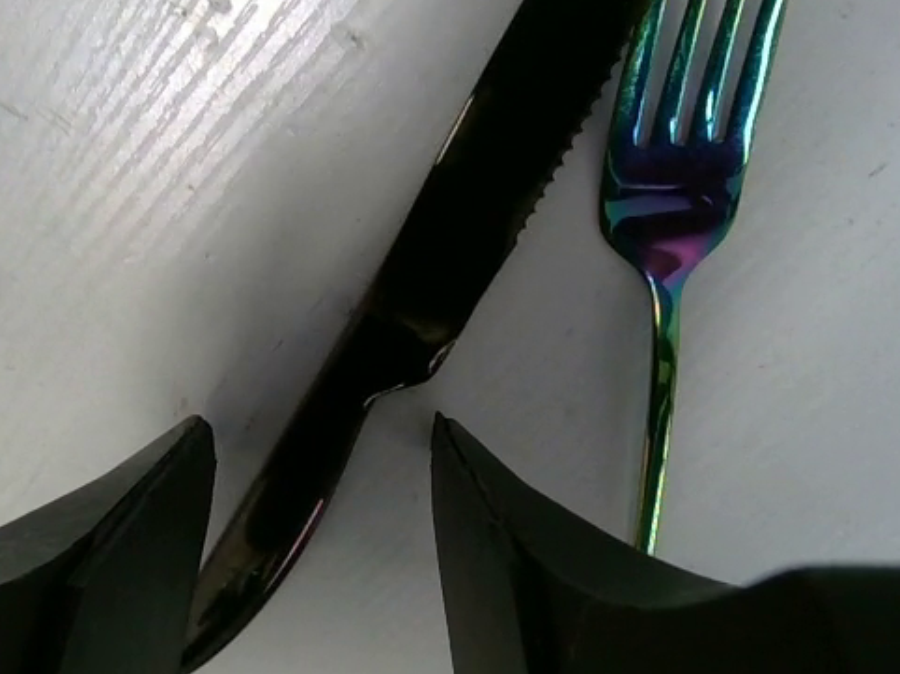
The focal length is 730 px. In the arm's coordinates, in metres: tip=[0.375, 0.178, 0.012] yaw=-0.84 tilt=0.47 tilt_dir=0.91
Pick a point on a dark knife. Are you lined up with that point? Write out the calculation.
Dark knife: at (546, 73)
Where the gripper would land: (322, 437)
Offset right in the image ≈ 0.036 m
Offset up in the image ≈ 0.070 m
Image right, in the arm's axes = (cos(yaw), sin(yaw)) = (cos(-0.84), sin(-0.84)) = (0.667, -0.745)
Image up, in the arm's axes = (-sin(yaw), cos(yaw)) = (0.745, 0.667)
Move = offset right × image right + offset up × image up = 0.036 × (0.667, -0.745) + 0.070 × (0.745, 0.667) = (0.076, 0.020) m
Goal = tip + move = (0.375, 0.178) + (0.076, 0.020) = (0.451, 0.198) m
Distance to move = √(0.076² + 0.020²) = 0.079 m
Lined up (within 0.02 m)? 0.079 ≥ 0.02, so no
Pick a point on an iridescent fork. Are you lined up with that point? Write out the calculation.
Iridescent fork: at (675, 178)
Where the gripper would land: (322, 437)
Offset right in the image ≈ 0.059 m
Offset up in the image ≈ 0.054 m
Image right, in the arm's axes = (cos(yaw), sin(yaw)) = (cos(-0.84), sin(-0.84)) = (0.667, -0.745)
Image up, in the arm's axes = (-sin(yaw), cos(yaw)) = (0.745, 0.667)
Move = offset right × image right + offset up × image up = 0.059 × (0.667, -0.745) + 0.054 × (0.745, 0.667) = (0.080, -0.008) m
Goal = tip + move = (0.375, 0.178) + (0.080, -0.008) = (0.455, 0.170) m
Distance to move = √(0.080² + (-0.008)²) = 0.080 m
Lined up (within 0.02 m)? 0.080 ≥ 0.02, so no
